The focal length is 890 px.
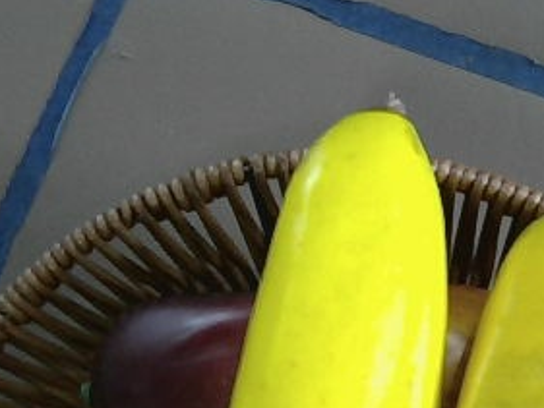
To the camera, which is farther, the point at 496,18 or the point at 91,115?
the point at 91,115

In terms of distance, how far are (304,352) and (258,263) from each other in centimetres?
8.7

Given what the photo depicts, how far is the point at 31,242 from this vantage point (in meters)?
0.29

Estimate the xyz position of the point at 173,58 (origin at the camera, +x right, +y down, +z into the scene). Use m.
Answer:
(-0.030, -0.045, 0.295)

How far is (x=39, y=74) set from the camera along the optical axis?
304 millimetres

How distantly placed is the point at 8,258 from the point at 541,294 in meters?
0.18

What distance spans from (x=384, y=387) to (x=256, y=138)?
13.6 cm

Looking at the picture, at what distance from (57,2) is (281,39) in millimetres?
75

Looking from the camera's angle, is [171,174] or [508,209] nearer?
[508,209]

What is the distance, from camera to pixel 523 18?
0.27 m

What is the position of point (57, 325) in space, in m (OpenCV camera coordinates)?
(-0.056, 0.032, 0.244)

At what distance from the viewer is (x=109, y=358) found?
0.730 feet

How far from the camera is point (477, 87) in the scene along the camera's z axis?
10.70 inches

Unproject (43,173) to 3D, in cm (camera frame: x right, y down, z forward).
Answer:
(-7.0, -0.9, 29.6)

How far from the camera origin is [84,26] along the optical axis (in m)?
0.30

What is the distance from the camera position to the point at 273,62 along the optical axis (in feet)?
0.94

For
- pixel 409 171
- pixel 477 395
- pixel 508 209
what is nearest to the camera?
pixel 477 395

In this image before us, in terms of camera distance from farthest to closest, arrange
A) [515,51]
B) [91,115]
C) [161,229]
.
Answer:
[91,115] > [515,51] > [161,229]

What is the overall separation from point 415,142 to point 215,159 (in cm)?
10.1

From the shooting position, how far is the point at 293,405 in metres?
0.16

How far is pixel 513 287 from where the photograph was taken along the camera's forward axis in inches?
6.97

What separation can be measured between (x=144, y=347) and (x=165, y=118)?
3.75 inches

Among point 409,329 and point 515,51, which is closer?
point 409,329
